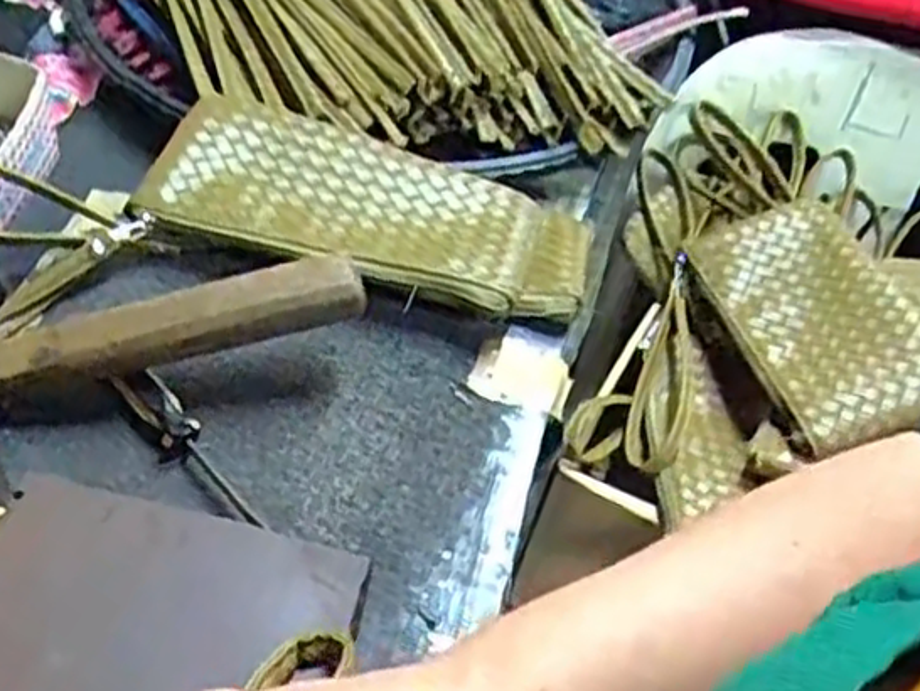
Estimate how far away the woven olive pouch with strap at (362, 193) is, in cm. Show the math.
Endpoints: (161, 152), (587, 273)
Real size ~ 24.1 cm
Size in pixels = sqrt((587 - 161)**2 + (273 - 152)**2) = 443 px
Focal length ~ 1000 px
Depth = focal length * real size / size in pixels = 1000 * 24.1 / 443 = 54.4 cm
